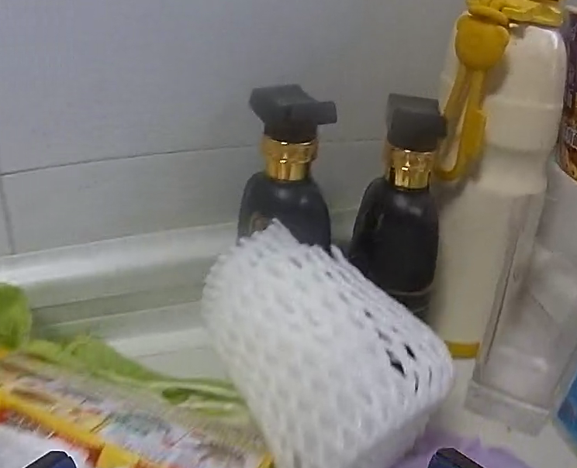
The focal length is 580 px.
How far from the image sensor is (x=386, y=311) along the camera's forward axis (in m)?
0.24

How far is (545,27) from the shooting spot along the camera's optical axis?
254 millimetres

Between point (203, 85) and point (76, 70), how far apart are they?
0.07 metres

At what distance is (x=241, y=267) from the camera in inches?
10.01

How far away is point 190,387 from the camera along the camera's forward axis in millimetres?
293

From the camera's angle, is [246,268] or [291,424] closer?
[291,424]

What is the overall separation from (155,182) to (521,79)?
19.6cm

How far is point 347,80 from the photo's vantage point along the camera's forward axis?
31.9cm

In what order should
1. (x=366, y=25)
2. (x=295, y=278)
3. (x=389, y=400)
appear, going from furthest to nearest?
1. (x=366, y=25)
2. (x=295, y=278)
3. (x=389, y=400)

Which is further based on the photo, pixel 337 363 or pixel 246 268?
pixel 246 268

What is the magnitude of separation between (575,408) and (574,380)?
1.5cm

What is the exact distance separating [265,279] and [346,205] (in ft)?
0.36

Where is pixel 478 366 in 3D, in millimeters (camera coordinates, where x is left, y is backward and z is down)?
(-107, -306, 71)

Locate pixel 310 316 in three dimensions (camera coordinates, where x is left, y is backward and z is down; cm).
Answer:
(-0.9, -23.2, 3.3)

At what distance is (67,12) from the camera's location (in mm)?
252

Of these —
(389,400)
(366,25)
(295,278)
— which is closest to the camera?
(389,400)

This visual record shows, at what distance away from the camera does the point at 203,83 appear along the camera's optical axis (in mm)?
294

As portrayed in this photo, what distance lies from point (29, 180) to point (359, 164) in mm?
185

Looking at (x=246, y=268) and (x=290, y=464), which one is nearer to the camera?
(x=290, y=464)

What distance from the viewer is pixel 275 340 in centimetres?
23.0

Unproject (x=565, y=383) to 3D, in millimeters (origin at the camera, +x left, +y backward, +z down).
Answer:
(-152, -282, 76)

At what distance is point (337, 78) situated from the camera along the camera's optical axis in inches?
12.48

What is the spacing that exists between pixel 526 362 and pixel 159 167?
9.10 inches
